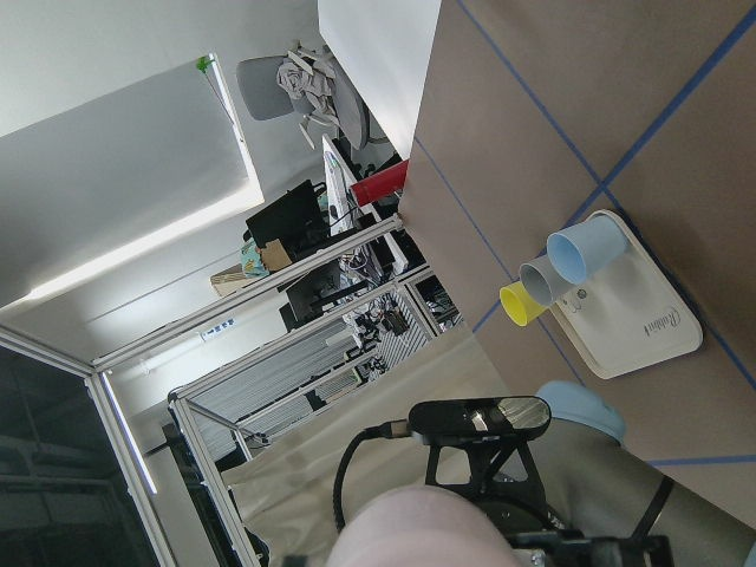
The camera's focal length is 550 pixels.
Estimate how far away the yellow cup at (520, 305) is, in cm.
99.0
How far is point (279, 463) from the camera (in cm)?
191.2
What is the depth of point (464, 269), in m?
1.329
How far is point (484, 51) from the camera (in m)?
0.832
